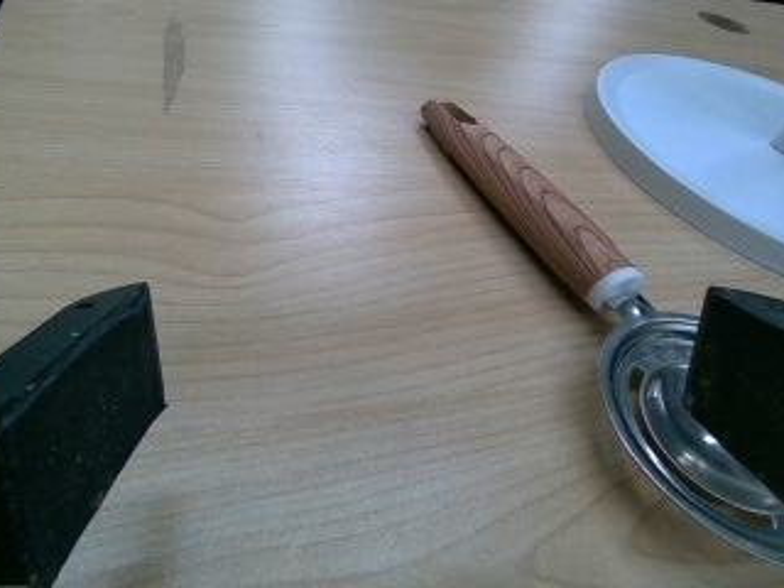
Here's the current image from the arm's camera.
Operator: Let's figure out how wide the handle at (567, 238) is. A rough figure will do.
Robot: About 20 mm
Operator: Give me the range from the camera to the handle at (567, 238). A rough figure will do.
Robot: About 174 mm
